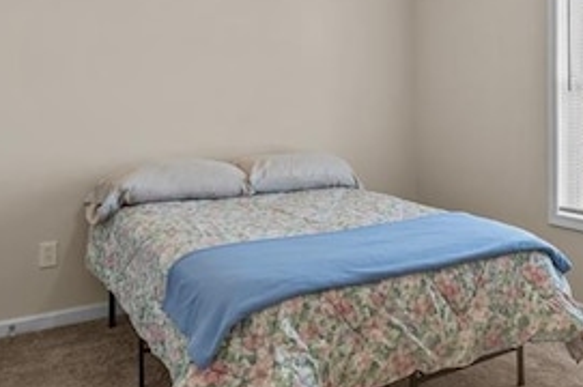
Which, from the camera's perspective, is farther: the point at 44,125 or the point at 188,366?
the point at 44,125

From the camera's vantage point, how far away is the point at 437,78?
420 centimetres

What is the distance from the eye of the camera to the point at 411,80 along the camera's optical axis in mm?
4450

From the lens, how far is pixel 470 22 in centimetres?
386

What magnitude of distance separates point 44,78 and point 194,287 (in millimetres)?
1817

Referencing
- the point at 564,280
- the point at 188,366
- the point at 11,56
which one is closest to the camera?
the point at 188,366

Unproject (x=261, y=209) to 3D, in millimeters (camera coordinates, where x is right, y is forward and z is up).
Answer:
(-126, 3156, -64)

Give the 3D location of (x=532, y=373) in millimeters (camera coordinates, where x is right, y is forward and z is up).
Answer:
(1035, 2738, -760)

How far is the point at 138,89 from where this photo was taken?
11.9 ft

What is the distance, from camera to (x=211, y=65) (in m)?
3.81

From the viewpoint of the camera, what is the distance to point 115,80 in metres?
3.58

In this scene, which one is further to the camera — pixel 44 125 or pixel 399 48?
pixel 399 48

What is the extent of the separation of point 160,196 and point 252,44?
1167mm

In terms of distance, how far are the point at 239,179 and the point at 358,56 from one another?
4.32 feet

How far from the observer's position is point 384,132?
4394mm

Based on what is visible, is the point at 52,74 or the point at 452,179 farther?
the point at 452,179

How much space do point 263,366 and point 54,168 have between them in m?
2.04

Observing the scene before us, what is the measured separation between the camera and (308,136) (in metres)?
4.15

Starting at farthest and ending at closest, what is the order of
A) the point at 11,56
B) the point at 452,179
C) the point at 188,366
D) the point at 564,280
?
the point at 452,179 > the point at 11,56 > the point at 564,280 > the point at 188,366

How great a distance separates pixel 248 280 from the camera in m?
2.02

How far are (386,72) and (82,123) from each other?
1.96 meters

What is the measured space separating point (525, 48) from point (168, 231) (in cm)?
218

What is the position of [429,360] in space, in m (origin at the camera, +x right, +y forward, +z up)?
(0.46, 2.14, -0.54)
